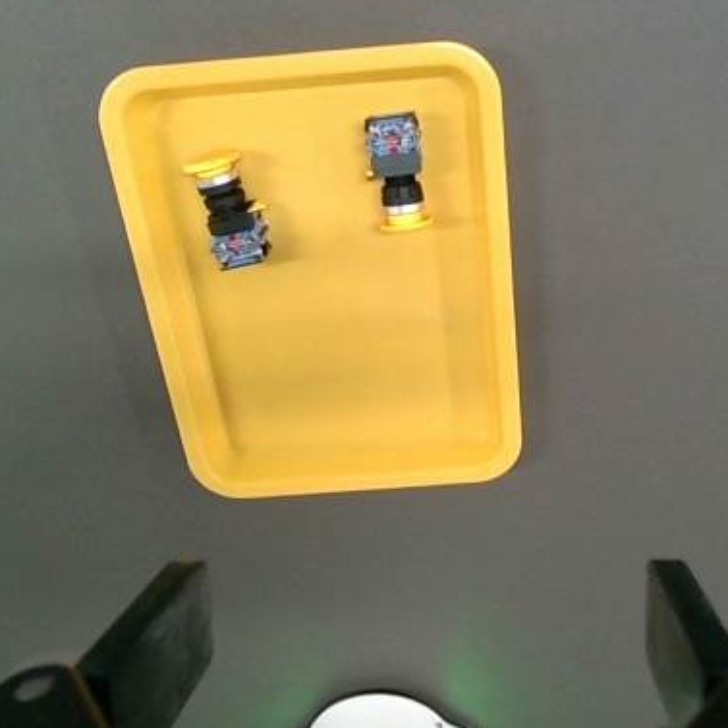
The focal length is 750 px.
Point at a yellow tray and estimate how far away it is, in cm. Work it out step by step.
Pixel: (348, 364)
Edge pixels: (296, 54), (329, 492)
Span in the image = √((329 − 296)² + (492 − 54)²) = 439 px
Real span ≈ 34.3 cm
Distance = focal length × real span ÷ span in the image = 750 × 34.3 ÷ 439 = 58.6 cm
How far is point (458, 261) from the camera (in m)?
0.570
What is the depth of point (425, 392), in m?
0.616
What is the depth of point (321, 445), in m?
0.640
